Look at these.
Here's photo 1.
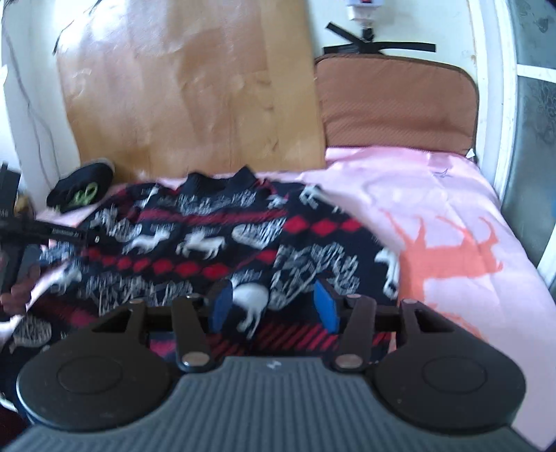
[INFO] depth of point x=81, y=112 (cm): 57.9
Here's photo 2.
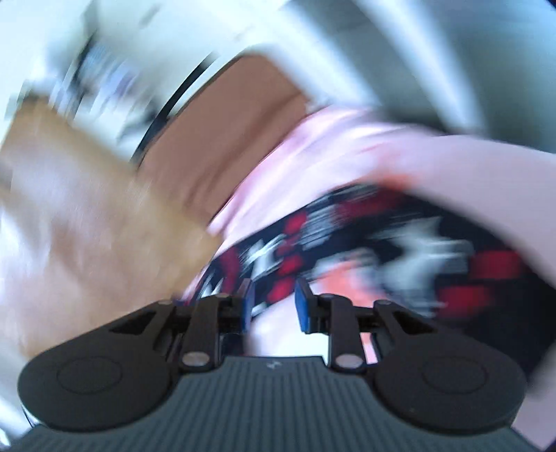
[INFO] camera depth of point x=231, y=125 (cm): 44.2
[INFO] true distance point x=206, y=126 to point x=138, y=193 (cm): 17.6
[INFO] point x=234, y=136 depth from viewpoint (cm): 45.0
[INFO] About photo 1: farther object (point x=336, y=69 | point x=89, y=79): point x=89, y=79
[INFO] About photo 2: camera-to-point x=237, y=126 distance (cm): 44.6
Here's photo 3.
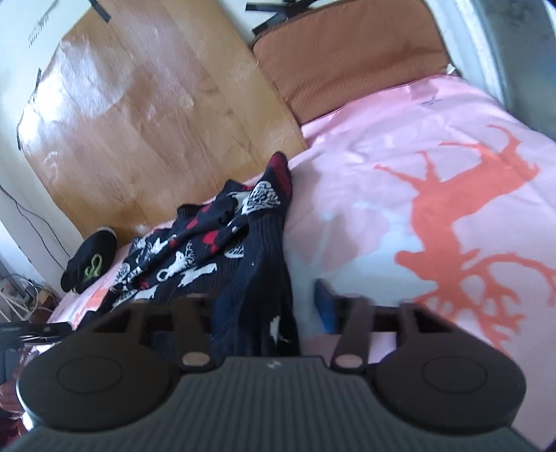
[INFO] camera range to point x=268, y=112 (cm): 43.5
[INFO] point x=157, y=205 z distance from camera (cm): 56.8
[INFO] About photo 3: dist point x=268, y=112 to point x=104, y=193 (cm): 45.7
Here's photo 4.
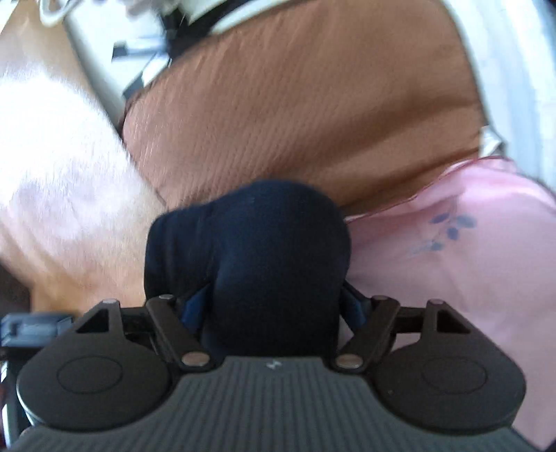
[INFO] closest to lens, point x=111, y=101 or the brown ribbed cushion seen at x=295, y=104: brown ribbed cushion seen at x=295, y=104
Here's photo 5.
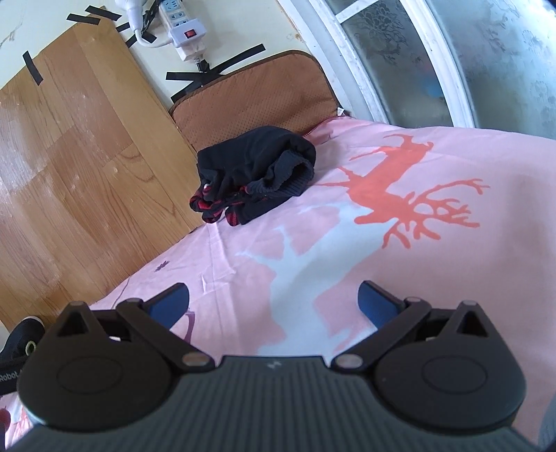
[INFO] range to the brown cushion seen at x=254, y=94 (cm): 52.6
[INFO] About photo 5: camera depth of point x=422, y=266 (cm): 14.5
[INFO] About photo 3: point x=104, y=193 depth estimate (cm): 56.0
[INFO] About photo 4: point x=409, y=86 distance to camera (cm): 18.7
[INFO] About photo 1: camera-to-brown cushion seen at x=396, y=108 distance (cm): 46.0
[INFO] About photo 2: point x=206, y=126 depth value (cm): 42.9
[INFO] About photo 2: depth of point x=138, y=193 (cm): 42.9
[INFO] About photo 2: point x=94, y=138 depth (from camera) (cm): 36.7
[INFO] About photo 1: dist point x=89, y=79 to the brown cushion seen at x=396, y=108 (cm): 82.1
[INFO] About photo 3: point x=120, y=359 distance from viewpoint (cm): 5.0
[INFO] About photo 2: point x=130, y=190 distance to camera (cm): 42.2
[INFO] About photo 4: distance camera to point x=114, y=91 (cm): 22.8
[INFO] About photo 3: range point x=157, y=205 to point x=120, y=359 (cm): 57.1
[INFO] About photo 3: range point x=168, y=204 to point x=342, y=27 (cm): 52.7
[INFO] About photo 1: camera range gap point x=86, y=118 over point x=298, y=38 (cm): 16.7
